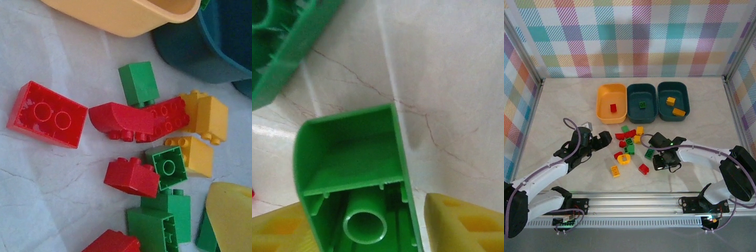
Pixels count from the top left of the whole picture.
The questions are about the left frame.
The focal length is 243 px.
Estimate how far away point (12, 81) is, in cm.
17.6
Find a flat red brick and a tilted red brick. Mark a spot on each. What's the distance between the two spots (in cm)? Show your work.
Flat red brick: at (47, 114), depth ≈ 16.5 cm
Tilted red brick: at (131, 176), depth ≈ 18.4 cm
Offset across the image ≈ 7.7 cm
Depth offset = 18.4 - 16.5 = 1.9 cm
Straight-line distance = √(offset across the image² + depth offset²) = √(7.7² + 1.9²) = 7.9 cm
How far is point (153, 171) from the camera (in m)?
0.202
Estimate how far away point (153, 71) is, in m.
0.270
